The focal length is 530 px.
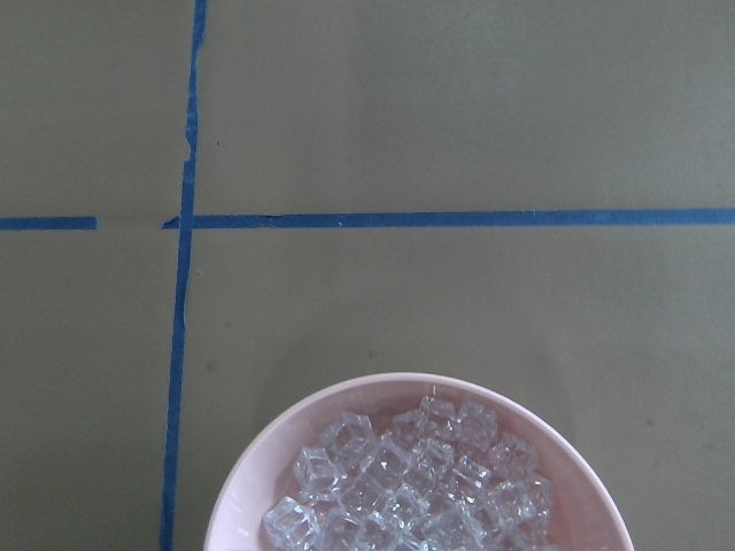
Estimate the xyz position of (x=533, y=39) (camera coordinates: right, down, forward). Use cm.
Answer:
(11.0, -15.7, 35.5)

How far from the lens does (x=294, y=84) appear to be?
1.245 ft

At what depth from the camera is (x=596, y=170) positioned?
341mm

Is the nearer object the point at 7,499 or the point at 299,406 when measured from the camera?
the point at 299,406

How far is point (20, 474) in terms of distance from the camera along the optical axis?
0.391 m

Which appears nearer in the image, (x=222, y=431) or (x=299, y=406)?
(x=299, y=406)

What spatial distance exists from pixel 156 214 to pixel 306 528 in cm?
24.0

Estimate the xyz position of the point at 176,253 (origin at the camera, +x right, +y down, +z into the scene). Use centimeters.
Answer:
(-13.9, -1.5, 38.5)

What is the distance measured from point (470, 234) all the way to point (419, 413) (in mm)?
121

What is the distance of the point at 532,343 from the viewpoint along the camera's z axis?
33.9 cm

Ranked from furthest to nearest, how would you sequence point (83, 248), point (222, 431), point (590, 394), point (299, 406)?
point (83, 248) > point (222, 431) > point (590, 394) > point (299, 406)

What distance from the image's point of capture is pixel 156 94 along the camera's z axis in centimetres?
39.8

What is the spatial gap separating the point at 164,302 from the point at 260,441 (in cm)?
16.5

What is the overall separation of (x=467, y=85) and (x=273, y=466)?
0.272m

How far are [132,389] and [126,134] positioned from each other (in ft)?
0.622

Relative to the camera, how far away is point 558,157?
346 millimetres

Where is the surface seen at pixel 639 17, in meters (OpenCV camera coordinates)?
(0.176, -0.167, 0.345)

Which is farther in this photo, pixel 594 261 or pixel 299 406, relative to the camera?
pixel 594 261

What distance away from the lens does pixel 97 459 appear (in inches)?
15.03

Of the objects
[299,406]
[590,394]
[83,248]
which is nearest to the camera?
[299,406]

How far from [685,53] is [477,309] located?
8.31 inches

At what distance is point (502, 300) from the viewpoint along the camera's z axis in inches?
13.55

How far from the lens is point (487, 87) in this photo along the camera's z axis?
14.06 inches
